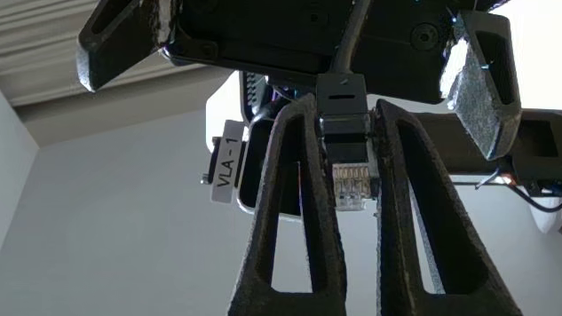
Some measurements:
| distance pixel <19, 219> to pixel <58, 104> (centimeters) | 69.4 |
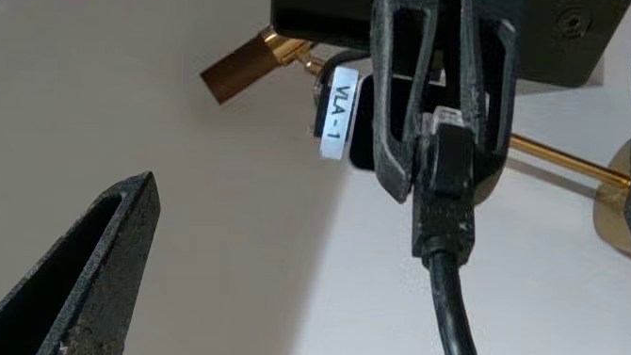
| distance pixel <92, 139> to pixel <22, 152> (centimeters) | 5.1 |
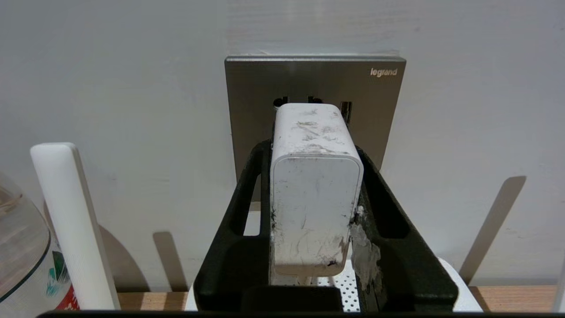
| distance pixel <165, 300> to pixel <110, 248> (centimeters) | 6.2 |
